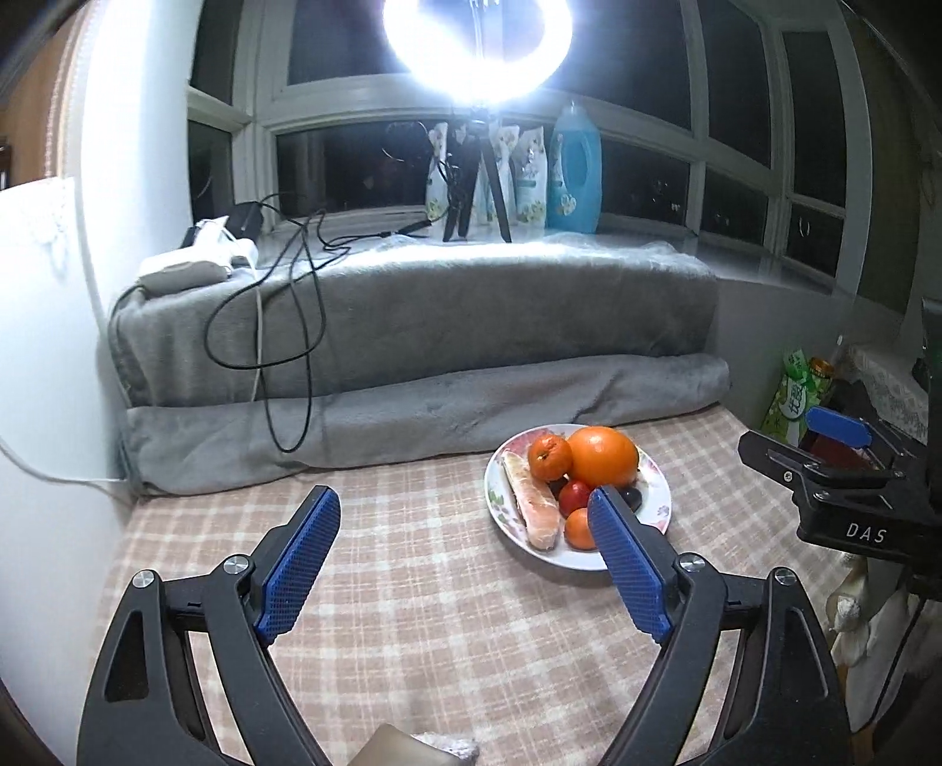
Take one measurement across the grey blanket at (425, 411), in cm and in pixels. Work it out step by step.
True size ≈ 8.2 cm
Edge pixels: (422, 379), (431, 456)
Size in the image = √((431 - 422)² + (456 - 379)²) = 78 px
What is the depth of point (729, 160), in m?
1.029
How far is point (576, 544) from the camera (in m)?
0.271
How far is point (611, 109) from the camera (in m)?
0.886
